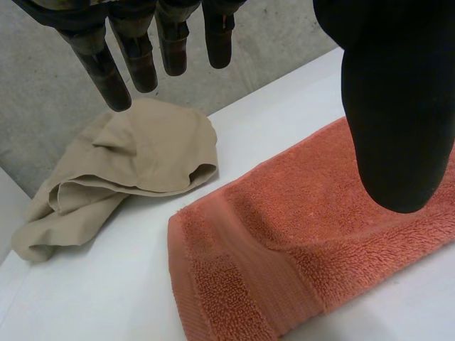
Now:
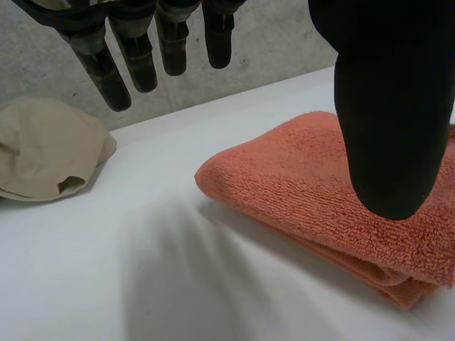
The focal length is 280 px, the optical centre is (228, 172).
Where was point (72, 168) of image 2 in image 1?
[200, 157]
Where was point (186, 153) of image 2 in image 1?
[302, 124]
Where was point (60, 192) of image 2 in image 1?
[191, 183]
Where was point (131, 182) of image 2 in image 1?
[259, 161]
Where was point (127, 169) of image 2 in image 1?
[244, 151]
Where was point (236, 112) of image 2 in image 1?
[328, 76]
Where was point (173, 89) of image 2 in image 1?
[247, 69]
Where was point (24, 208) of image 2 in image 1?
[159, 204]
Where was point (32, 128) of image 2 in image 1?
[141, 128]
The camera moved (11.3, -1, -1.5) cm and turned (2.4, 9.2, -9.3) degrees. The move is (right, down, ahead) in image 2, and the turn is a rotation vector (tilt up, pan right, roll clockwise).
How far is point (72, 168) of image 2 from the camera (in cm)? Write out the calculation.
In image 1: (200, 157)
Lens distortion: small
Corrected for the turn = (200, 157) rotated by (-2.4, -9.2, 9.3) degrees = (156, 160)
Parallax in x = 156 - 72 = 84 px
Pixels from centre = 156 - 228 = -72 px
Depth = (focal length * move right - pixels from centre * move ahead) / parallax = (280 * 11.3 - (-72) * (-1.5)) / 84 = (3164 - 108) / 84 = 3056 / 84 = 36.4 cm
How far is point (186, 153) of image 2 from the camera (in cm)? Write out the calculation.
In image 1: (302, 124)
Lens distortion: small
Corrected for the turn = (302, 124) rotated by (-2.4, -9.2, 9.3) degrees = (261, 146)
Parallax in x = 261 - 186 = 75 px
Pixels from centre = 261 - 228 = 33 px
Depth = (focal length * move right - pixels from centre * move ahead) / parallax = (280 * 11.3 - 33 * (-1.5)) / 75 = (3164 - (-49.5)) / 75 = 3213.5 / 75 = 42.8 cm
